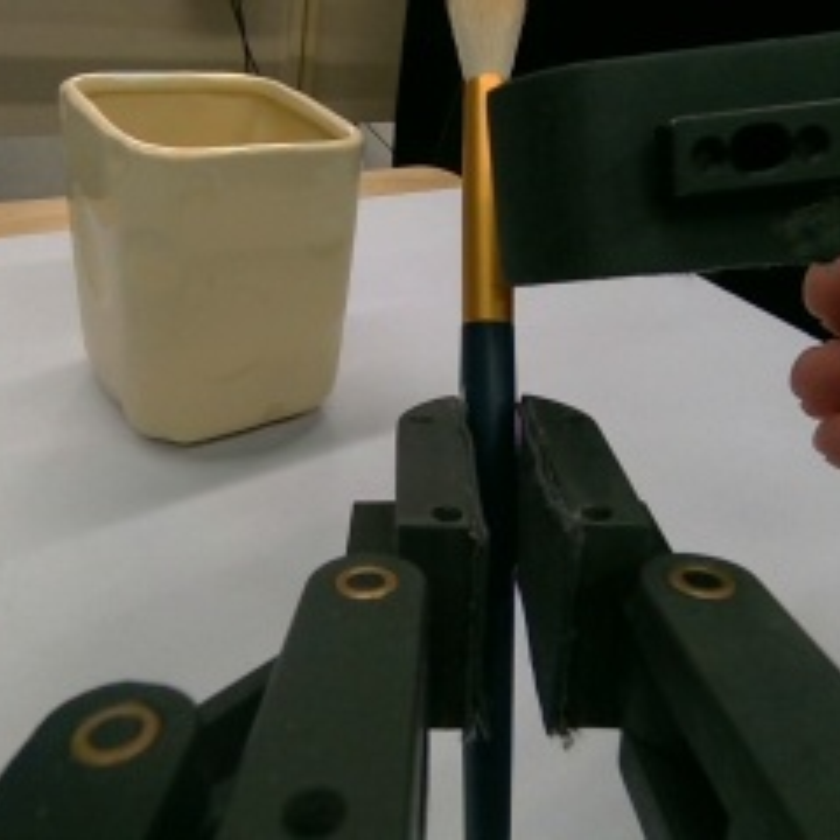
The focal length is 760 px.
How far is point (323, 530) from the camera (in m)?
0.254
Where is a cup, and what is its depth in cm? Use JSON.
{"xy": [215, 162], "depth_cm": 21.1}
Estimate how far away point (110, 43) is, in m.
1.291
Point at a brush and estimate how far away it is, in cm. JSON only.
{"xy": [481, 372], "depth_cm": 9.4}
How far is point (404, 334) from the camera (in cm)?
37.0
